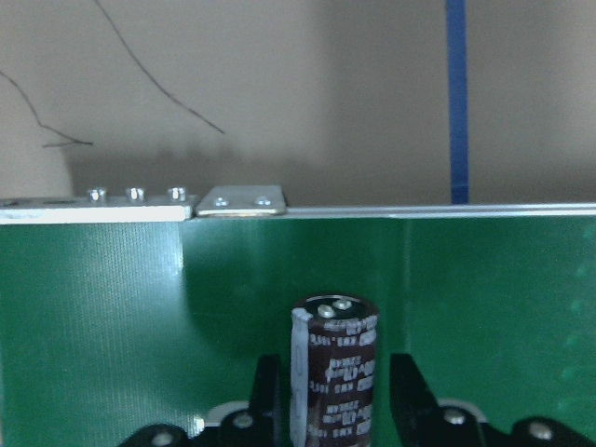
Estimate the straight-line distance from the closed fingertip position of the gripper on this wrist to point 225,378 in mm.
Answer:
43

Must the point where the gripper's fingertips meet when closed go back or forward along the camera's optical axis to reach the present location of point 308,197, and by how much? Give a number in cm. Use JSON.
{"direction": "forward", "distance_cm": 6.6}

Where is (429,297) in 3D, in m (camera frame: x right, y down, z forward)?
(0.050, 0.029, 0.168)

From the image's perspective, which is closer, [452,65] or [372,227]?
[372,227]

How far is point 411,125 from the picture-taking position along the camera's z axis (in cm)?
22.3

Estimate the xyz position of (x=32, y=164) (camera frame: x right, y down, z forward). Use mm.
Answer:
(-134, -29, 214)

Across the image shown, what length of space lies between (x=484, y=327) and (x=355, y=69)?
13.5 centimetres

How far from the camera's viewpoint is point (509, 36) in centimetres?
21.9

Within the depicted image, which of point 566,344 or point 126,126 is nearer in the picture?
point 566,344

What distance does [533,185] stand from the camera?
233 mm

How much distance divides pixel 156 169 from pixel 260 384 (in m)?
0.129

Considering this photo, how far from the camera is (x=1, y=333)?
15.9 centimetres

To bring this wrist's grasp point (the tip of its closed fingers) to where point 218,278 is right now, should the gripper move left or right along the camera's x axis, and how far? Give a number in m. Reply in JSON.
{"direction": "left", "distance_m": 0.043}

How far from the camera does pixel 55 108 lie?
21.0 cm

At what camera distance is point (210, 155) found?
21.9cm

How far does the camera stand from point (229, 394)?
17.0 centimetres

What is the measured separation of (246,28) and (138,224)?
115 millimetres

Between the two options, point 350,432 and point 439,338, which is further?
point 439,338

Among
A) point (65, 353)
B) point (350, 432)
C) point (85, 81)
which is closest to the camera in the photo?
point (350, 432)

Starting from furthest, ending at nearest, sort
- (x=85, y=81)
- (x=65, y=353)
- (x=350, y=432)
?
(x=85, y=81)
(x=65, y=353)
(x=350, y=432)

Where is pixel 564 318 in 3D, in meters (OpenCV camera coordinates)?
(0.106, 0.039, 0.173)

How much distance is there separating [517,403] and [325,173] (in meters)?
0.136

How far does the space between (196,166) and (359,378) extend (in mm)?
133

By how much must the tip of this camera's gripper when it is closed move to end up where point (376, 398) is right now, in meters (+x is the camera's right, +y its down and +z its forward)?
(0.018, 0.012, 0.014)

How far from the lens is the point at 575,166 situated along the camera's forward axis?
0.233 m

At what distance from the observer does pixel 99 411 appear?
168 millimetres

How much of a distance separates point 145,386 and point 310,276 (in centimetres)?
7.8
